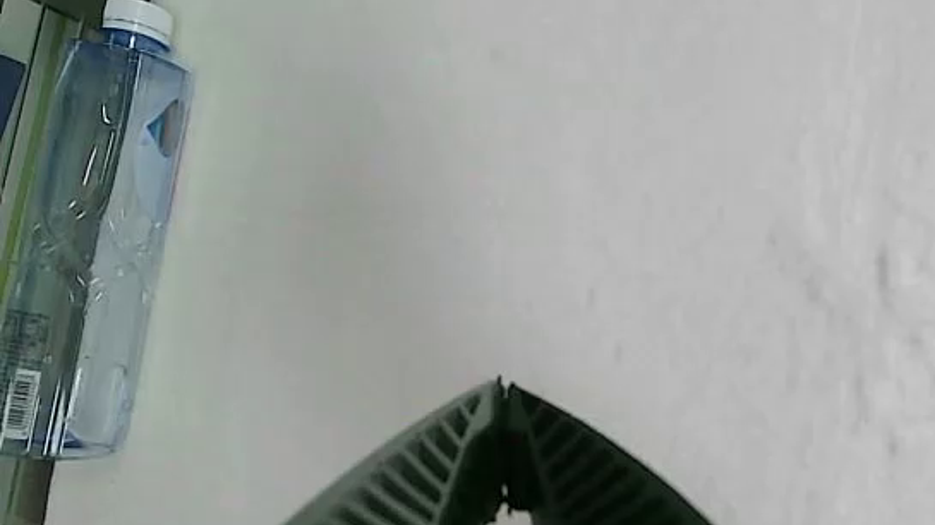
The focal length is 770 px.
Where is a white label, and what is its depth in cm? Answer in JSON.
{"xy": [21, 405], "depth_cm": 36.0}
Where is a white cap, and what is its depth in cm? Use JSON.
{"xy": [124, 12], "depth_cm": 39.8}
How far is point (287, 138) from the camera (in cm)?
40.3
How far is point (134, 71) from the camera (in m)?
0.40
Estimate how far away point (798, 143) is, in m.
0.32
